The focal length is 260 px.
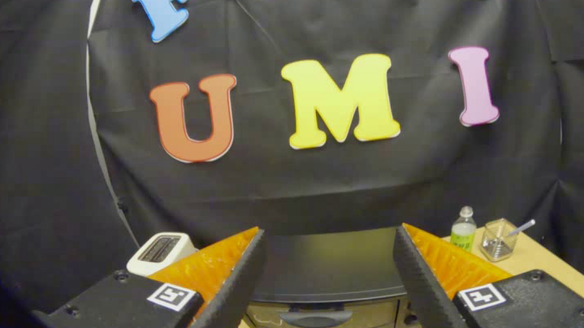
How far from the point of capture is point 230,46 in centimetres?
72.9

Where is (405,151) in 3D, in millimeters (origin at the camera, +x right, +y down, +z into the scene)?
(349, -38, 754)

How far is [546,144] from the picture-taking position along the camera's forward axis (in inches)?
25.58

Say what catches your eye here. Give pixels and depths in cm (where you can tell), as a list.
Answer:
- knob (410,318)
- black cloth wall (326,174): 79.1 cm
- little clear bottle (463,229)
- curved handle (316,317)
- small white scale (161,252): 55.5 cm
- clear glass cup (498,239)

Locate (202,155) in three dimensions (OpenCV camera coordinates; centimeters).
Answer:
(-28.7, -2.3, 80.3)

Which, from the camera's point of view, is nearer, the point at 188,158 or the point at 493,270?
the point at 493,270

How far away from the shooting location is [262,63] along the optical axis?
73.9cm

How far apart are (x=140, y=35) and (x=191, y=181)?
0.63 m

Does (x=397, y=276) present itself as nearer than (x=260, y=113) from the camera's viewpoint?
Yes

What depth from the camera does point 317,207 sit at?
2.660 ft

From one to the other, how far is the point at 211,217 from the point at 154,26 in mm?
791

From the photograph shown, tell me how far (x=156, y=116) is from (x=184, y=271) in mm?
835

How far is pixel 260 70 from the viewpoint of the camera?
0.74m

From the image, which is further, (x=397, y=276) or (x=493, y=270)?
(x=397, y=276)

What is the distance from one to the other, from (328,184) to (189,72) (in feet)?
1.98

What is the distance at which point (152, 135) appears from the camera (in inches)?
31.39

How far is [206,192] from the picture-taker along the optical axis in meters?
0.82

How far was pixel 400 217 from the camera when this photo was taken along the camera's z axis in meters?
0.80
